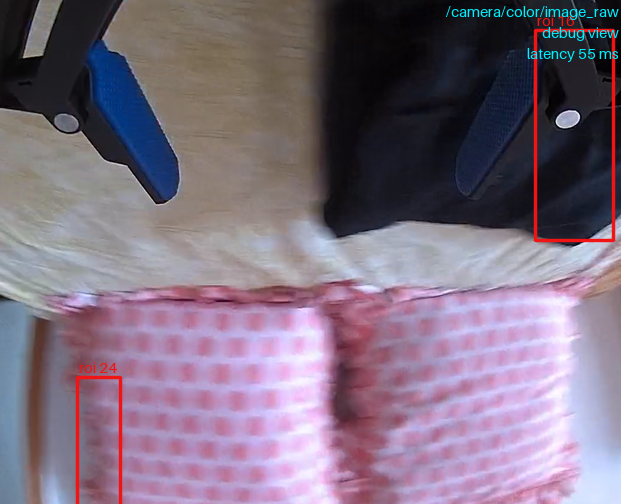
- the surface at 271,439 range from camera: 17.2 inches
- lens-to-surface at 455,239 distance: 16.6 inches
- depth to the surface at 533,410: 19.5 inches
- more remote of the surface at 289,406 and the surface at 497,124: the surface at 289,406
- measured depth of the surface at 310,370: 19.9 inches
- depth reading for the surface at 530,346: 20.2 inches
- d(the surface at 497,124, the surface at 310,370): 18.5 inches
